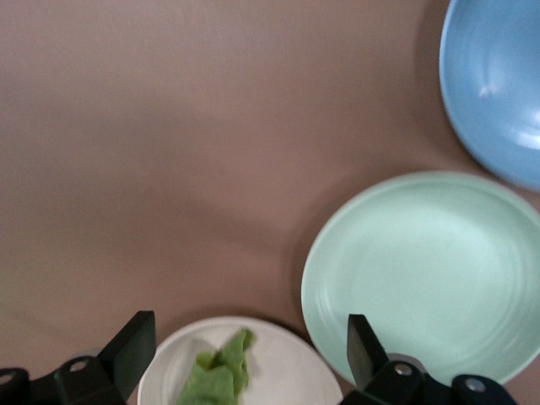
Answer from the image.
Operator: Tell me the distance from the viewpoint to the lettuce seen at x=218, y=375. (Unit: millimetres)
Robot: The distance from the camera to the lettuce seen at x=218, y=375 is 306 mm.
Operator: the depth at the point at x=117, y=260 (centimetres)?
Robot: Measured from the camera, the point at x=117, y=260 is 31.8 cm away.
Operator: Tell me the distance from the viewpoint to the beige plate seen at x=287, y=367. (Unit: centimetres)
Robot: The camera sees the beige plate seen at x=287, y=367 at a depth of 30.9 cm.
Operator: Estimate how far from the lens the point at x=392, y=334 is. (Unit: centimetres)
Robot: The point at x=392, y=334 has a depth from the camera of 28.6 cm.
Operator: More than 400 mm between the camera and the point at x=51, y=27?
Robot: no
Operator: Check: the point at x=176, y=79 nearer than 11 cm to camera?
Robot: no
